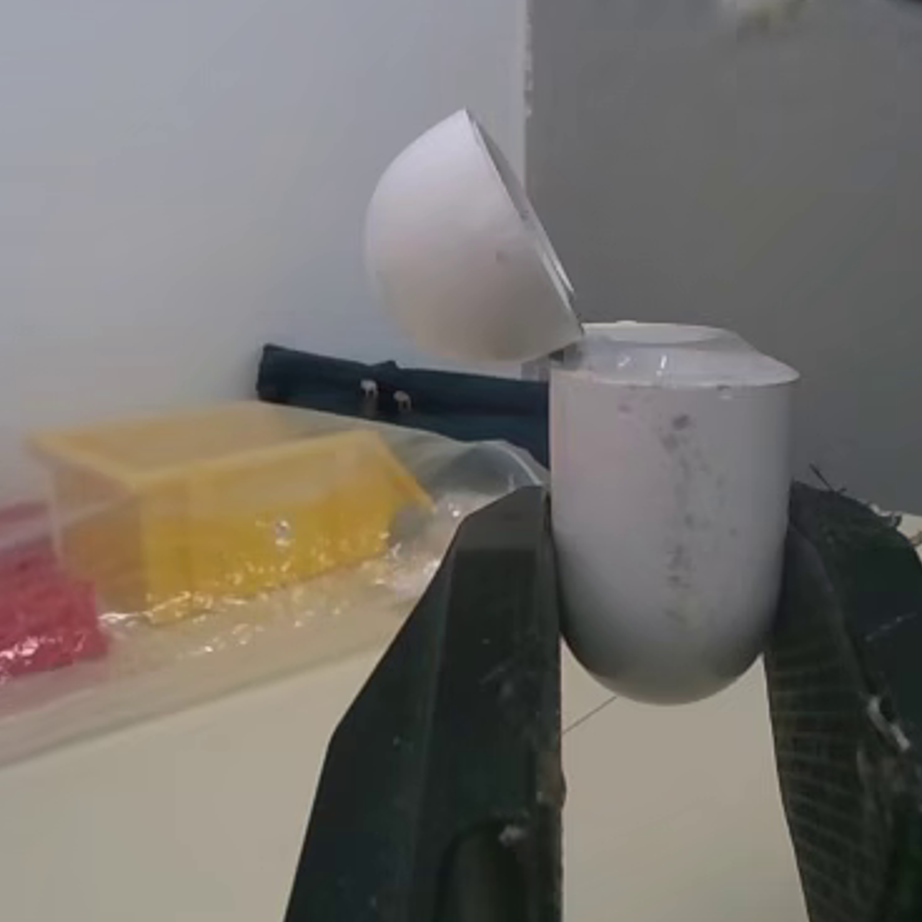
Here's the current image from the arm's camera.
How wide is the rounded lid located at (462, 261), so I know how far to open the claw? 1.5 centimetres
Tell me how far into the scene the rounded lid located at (462, 261) sits, measured from the camera. 7.9 centimetres
